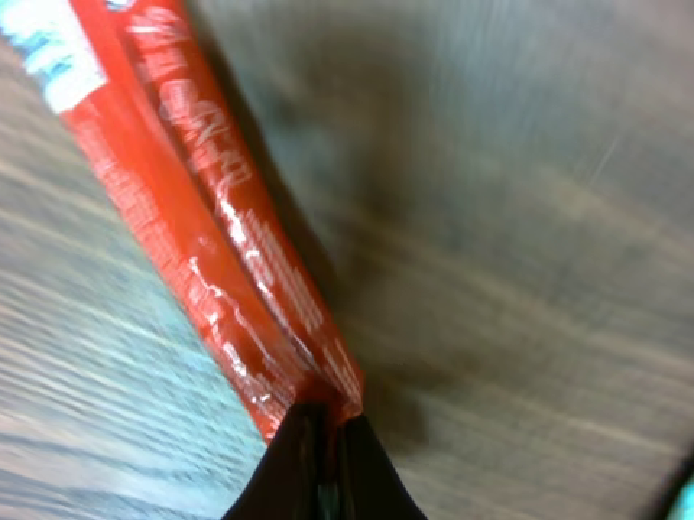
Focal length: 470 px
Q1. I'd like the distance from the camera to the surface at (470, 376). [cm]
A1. It's about 10.3cm away.

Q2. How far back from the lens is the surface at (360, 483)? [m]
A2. That's 0.063m.

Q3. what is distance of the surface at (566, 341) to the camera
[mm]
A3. I'd say 100mm.

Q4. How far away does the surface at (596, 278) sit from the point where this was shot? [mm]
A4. Depth: 95mm.

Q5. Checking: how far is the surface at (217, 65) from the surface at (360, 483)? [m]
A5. roughly 0.072m

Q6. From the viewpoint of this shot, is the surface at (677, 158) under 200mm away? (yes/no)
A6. Yes.

